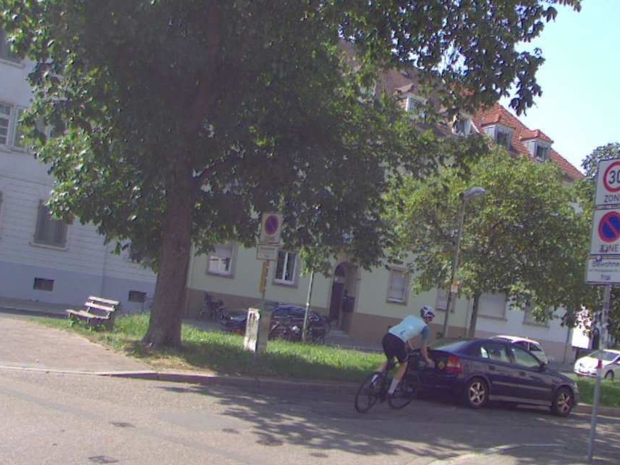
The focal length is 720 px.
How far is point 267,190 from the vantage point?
13.8m

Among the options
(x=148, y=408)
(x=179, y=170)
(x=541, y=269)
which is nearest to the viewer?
(x=148, y=408)

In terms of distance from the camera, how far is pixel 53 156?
51.6ft

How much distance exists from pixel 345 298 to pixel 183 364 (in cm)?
2445

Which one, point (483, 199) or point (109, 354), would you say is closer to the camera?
point (109, 354)

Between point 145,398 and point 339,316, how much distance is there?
1123 inches

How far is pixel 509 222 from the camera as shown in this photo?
22.5 metres

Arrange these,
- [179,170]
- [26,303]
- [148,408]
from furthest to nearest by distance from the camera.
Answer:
1. [26,303]
2. [179,170]
3. [148,408]

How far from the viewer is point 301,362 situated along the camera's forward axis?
16.1 m

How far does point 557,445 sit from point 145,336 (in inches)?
383

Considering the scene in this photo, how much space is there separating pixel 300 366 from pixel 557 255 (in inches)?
332

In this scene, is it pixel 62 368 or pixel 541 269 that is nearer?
pixel 62 368

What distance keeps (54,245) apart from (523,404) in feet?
68.3

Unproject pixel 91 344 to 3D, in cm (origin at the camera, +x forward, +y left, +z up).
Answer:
(1475, 451, -223)

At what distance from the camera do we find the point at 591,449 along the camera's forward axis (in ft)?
35.1

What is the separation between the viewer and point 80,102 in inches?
481

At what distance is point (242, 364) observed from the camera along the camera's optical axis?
14.1 meters

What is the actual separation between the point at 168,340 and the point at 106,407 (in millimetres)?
6279

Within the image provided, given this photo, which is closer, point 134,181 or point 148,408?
point 148,408

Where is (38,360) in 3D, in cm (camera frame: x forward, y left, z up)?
(1204, 458, -209)

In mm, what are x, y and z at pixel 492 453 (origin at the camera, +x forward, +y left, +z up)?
(8814, -2306, -2696)

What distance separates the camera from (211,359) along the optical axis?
14.4 metres

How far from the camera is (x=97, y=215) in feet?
50.7
